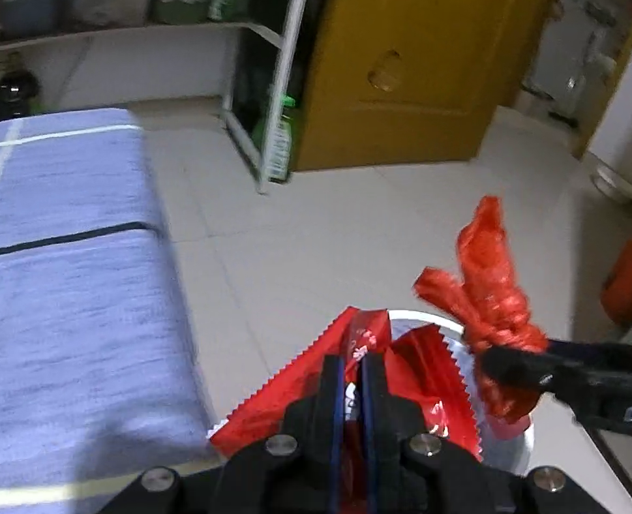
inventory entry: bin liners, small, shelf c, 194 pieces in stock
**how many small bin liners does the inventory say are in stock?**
the inventory lists 194 pieces in stock.

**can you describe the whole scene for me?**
a black gripper is holding a shiny red wrapper above a round, light-coloured container, with a knotted red plastic bag next to it. there's blue striped fabric on the left and a pale tiled floor. a metal shelf and a yellowish-brown door are in the background.

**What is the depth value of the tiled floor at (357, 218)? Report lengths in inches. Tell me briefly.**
40.7 in, roughly.

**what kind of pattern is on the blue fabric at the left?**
a few pale and dark stripes

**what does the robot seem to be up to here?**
it looks like it's holding a red wrapper over a round container, maybe to throw it away.

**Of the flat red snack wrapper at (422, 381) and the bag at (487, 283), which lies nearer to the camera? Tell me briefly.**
The flat red snack wrapper, by the look of it.

